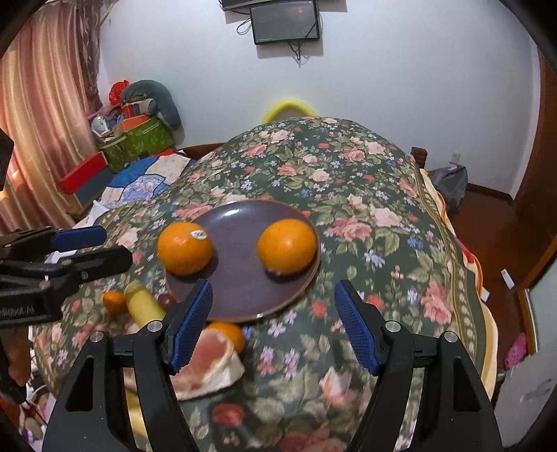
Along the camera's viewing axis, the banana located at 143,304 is 0.192 m out.
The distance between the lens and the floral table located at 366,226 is 0.290 m.
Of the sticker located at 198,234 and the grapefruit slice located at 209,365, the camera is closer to the grapefruit slice.
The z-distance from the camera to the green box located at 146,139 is 1.299 m.
